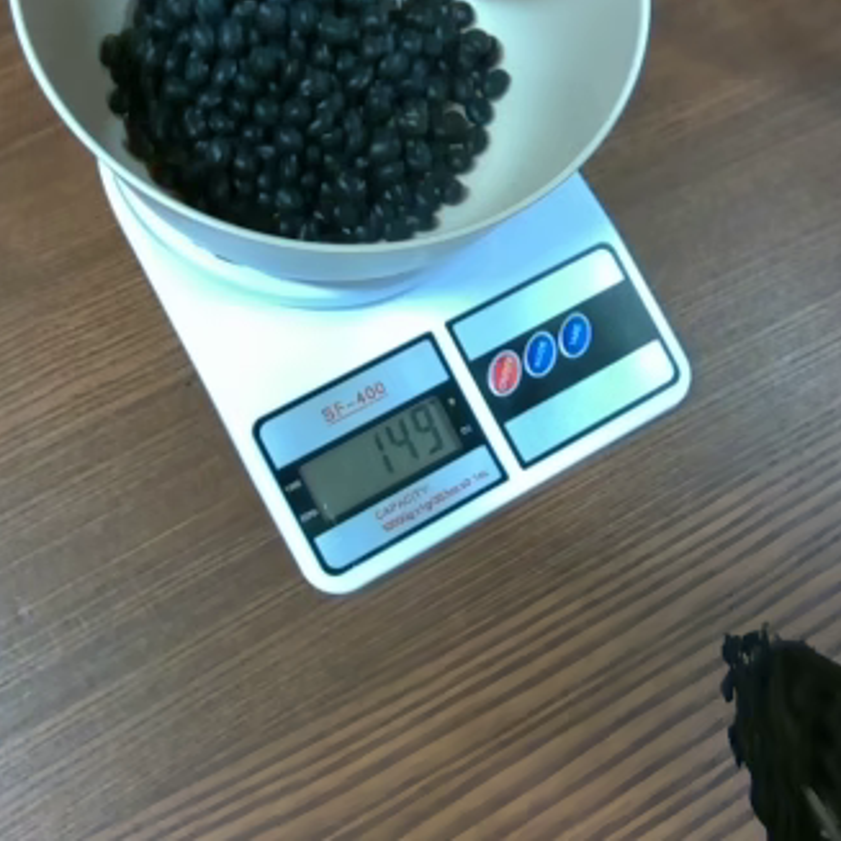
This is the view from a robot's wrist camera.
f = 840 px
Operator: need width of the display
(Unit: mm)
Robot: 20 millimetres
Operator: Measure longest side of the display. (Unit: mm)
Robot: 50 millimetres
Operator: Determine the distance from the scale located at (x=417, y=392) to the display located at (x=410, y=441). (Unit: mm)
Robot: 16 millimetres
